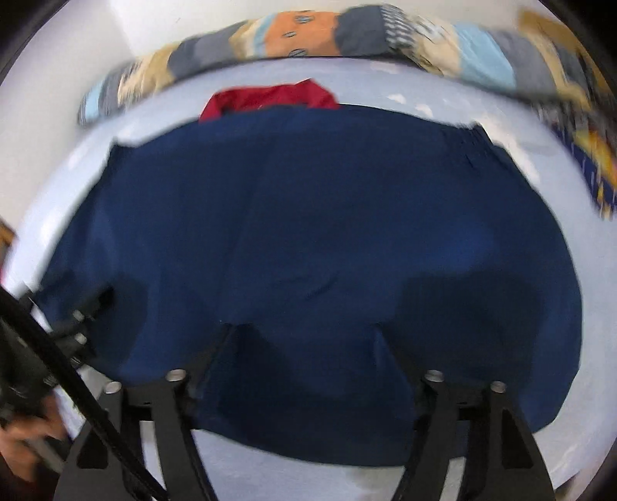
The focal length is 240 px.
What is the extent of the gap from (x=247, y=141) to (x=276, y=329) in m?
0.15

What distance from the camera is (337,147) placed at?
161mm

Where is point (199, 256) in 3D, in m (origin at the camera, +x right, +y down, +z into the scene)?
(-0.068, -0.005, 0.141)

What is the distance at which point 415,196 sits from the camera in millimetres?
138

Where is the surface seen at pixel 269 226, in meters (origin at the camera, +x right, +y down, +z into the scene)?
(-0.021, -0.023, 0.141)

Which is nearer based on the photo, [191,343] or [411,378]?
[411,378]

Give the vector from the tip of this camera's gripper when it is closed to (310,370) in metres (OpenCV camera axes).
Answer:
(0.002, 0.017, -0.016)

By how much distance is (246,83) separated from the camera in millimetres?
279

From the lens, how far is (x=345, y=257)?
129mm

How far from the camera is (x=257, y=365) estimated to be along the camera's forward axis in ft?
0.38

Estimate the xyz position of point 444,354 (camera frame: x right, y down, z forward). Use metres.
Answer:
(0.075, 0.048, 0.105)

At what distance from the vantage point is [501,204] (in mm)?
129

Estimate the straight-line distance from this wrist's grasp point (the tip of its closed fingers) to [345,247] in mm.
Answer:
51

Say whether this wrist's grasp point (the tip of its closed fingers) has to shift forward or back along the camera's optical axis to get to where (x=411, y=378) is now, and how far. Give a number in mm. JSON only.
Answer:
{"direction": "back", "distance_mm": 55}

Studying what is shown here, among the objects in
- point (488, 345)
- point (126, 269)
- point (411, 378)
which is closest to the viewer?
point (411, 378)

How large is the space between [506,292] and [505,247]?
31mm

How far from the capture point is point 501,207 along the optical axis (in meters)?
0.13

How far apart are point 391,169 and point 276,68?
1.069 ft

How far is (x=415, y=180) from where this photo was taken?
0.14 m

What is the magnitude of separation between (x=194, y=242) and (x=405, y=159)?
0.16 m

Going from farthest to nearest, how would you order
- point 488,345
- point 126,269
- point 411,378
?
point 126,269
point 488,345
point 411,378

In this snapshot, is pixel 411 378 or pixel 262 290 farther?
pixel 262 290

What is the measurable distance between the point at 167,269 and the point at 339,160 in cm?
14.2

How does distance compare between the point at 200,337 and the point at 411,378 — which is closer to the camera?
the point at 411,378

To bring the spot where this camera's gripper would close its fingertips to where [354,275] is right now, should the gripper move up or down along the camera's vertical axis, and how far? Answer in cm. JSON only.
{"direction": "up", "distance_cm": 3.1}

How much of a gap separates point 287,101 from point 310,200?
0.18 metres

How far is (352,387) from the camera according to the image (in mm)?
107
